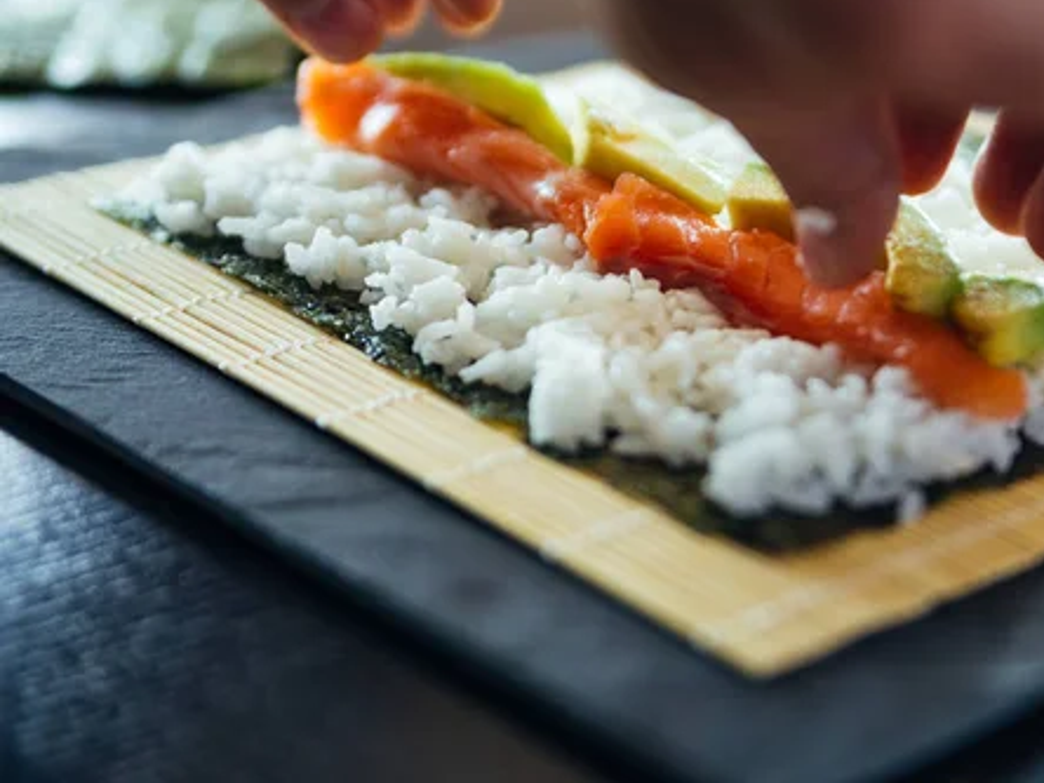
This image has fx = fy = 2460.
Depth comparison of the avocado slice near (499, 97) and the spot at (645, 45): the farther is the avocado slice near (499, 97).
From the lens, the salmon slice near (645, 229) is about 51.2 cm away.
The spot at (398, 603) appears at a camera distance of 41.0 cm.
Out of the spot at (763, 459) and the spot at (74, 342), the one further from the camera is the spot at (74, 342).
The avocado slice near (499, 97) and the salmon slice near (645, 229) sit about 8.5 cm from each other.
